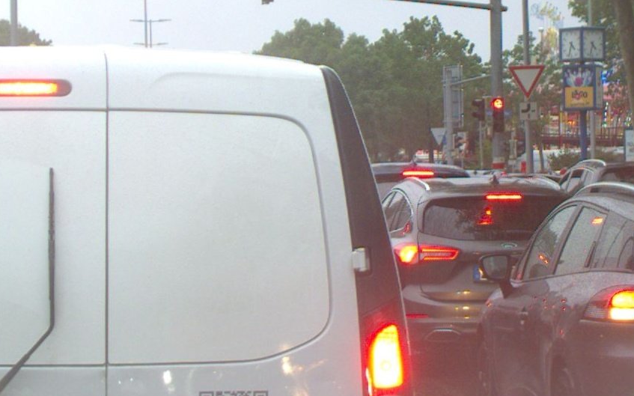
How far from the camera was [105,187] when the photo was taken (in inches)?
216

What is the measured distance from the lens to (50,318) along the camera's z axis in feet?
17.9

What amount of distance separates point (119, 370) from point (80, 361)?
0.28ft

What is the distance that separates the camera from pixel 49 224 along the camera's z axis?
548cm

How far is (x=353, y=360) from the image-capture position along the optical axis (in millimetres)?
5522

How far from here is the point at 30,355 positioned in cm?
545

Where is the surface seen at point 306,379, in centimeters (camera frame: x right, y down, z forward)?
(-2, 39, 554)

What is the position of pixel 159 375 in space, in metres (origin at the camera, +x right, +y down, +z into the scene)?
(-0.34, 0.38, 5.46)

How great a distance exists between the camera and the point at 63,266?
5434 millimetres

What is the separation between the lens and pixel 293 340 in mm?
5503

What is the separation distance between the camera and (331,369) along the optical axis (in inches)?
218

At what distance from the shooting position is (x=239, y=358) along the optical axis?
5.51m

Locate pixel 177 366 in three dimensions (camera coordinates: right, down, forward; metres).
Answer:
(-0.30, 0.36, 5.48)
